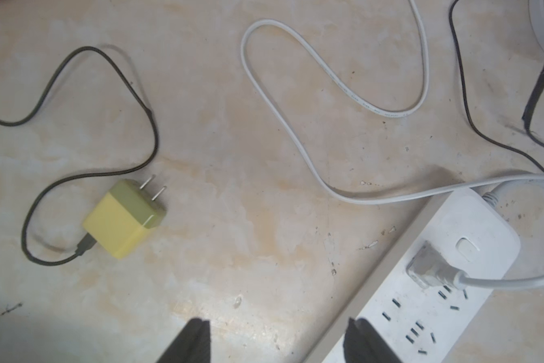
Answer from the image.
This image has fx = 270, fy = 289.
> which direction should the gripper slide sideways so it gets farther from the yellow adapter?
Right.
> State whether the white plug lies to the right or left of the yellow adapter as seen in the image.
Right.
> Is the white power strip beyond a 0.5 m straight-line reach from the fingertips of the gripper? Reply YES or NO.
NO.
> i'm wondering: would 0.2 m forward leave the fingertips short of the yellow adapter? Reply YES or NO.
NO.
